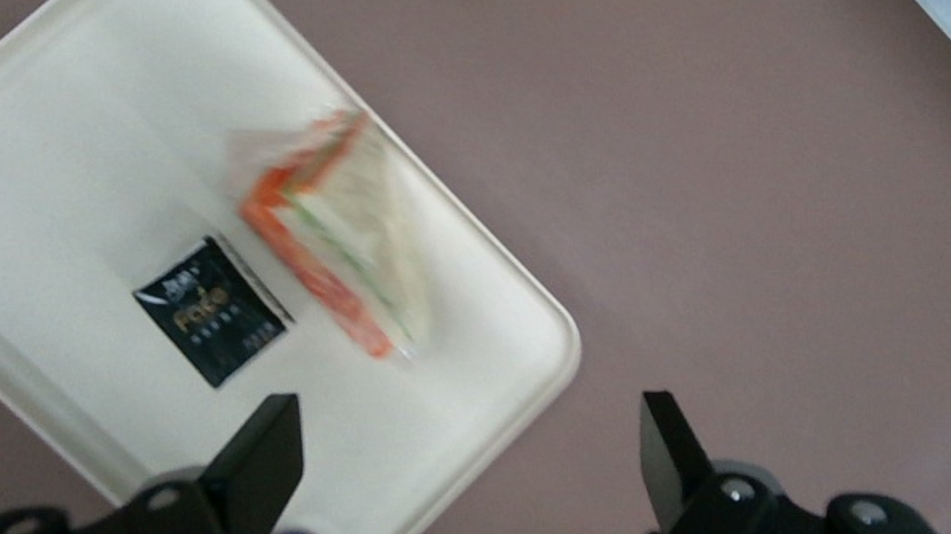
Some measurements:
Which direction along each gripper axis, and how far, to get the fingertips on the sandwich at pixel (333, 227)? Left 78 mm; up 16 mm; forward 146 mm.
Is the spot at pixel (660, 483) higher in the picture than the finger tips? No.
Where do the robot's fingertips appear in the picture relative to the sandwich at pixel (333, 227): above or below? Below.
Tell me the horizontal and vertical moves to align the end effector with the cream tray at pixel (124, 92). Left 229 mm; up 83 mm.
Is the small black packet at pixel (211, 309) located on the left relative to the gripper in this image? Yes.
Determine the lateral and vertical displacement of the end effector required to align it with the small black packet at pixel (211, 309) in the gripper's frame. Left 163 mm; down 40 mm.
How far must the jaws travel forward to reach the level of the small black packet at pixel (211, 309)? Approximately 190 mm.
